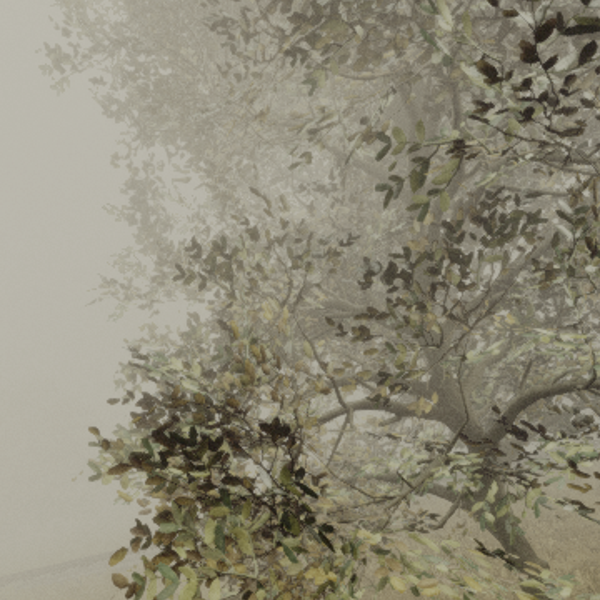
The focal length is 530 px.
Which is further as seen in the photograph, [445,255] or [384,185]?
[445,255]

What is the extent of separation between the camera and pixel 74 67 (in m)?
9.22

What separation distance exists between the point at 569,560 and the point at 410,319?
8.32 meters

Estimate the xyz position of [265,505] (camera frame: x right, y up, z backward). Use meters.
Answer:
(-0.27, -1.58, -4.00)

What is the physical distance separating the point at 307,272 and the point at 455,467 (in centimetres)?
301

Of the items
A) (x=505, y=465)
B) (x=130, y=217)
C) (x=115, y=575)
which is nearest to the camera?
(x=115, y=575)

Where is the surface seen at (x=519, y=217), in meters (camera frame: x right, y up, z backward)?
(2.11, 0.79, -5.30)

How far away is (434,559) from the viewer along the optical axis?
4406mm

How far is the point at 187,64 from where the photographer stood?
950 centimetres

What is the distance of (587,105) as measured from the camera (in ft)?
12.7

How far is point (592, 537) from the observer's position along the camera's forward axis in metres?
12.5

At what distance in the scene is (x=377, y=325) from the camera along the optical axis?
10.9 meters

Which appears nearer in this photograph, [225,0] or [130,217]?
[225,0]

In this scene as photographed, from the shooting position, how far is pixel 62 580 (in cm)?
2207

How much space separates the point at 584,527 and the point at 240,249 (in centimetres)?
1230

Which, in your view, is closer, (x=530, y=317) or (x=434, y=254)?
(x=434, y=254)

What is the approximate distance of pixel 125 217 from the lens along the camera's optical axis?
12.6 meters

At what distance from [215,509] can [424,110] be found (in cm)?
616

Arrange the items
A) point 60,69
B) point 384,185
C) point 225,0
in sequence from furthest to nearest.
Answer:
point 225,0 → point 60,69 → point 384,185

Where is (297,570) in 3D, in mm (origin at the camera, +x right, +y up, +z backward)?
(-25, -1922, -3709)

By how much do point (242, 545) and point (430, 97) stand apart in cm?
620
